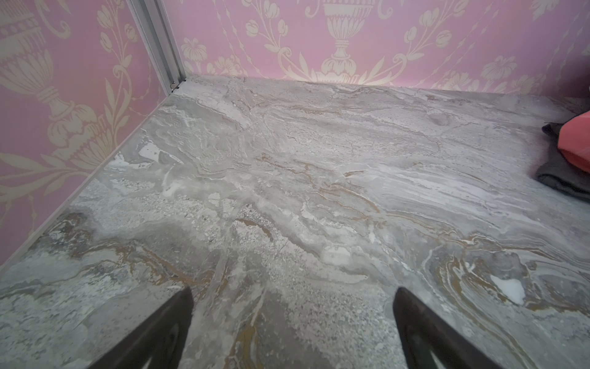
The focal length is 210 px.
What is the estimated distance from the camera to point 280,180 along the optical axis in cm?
21.9

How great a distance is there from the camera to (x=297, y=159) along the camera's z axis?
0.790 feet

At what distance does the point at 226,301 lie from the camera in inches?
5.71

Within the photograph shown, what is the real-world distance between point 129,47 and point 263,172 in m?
0.313

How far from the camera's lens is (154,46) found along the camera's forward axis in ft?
1.196

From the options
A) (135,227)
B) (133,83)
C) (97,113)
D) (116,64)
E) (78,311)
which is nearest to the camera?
(78,311)

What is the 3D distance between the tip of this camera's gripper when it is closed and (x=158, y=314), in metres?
0.052

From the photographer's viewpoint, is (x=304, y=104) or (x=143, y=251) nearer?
(x=143, y=251)

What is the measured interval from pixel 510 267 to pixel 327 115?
0.792 feet

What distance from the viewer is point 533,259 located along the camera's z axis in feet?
0.555

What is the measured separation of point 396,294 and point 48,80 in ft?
1.241

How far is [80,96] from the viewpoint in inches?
10.36

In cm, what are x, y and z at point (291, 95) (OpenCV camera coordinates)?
(-0.3, -13.1, 33.8)

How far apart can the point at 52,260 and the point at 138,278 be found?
0.240ft

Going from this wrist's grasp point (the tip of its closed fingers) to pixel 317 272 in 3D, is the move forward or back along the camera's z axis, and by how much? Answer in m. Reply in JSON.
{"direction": "forward", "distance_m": 0.065}

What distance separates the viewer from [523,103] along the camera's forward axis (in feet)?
1.102

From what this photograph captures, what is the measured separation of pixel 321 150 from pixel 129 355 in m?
0.224

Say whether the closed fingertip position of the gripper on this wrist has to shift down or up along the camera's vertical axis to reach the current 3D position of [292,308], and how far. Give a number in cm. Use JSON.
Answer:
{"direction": "down", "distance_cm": 3.1}

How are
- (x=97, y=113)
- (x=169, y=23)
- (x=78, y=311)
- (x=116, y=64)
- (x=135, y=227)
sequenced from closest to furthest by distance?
(x=78, y=311)
(x=135, y=227)
(x=97, y=113)
(x=116, y=64)
(x=169, y=23)

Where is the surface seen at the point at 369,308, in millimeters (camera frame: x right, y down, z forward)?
(53, 83, 144)

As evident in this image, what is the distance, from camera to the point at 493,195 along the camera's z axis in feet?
0.695

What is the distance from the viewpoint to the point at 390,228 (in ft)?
0.605

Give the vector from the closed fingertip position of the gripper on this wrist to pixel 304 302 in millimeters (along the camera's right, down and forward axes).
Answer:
(9, 29, 52)

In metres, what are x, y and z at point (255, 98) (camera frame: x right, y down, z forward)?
(-0.059, -0.124, 0.330)

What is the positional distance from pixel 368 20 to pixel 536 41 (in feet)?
0.888

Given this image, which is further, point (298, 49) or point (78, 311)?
point (298, 49)

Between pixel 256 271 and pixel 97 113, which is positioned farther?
pixel 97 113
